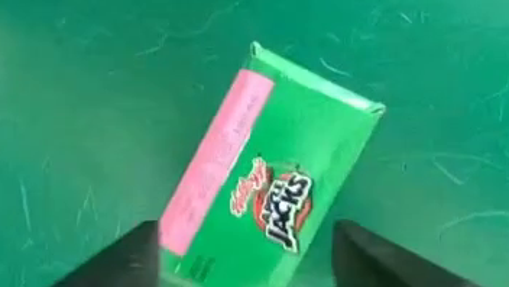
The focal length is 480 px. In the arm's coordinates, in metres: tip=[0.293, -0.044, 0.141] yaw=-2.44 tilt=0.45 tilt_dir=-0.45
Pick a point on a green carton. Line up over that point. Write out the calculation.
Green carton: pixel (291, 126)
Going straight down, the gripper lands at: (267, 237)
Error right in the image ≈ 0.007 m
Error up in the image ≈ 0.031 m
Image right, in the arm's axes = (cos(yaw), sin(yaw)) = (cos(-2.44), sin(-2.44)) = (-0.764, -0.645)
Image up, in the arm's axes = (-sin(yaw), cos(yaw)) = (0.645, -0.764)
Move = error right · image right + error up · image up = 0.007 · (-0.764, -0.645) + 0.031 · (0.645, -0.764) = (0.015, -0.028) m
Target = tip + move = (0.293, -0.044) + (0.015, -0.028) = (0.308, -0.072) m
Length of the move = √(0.015² + (-0.028)²) = 0.032 m
Already lined up (within 0.02 m)? 0.032 ≥ 0.02, so no
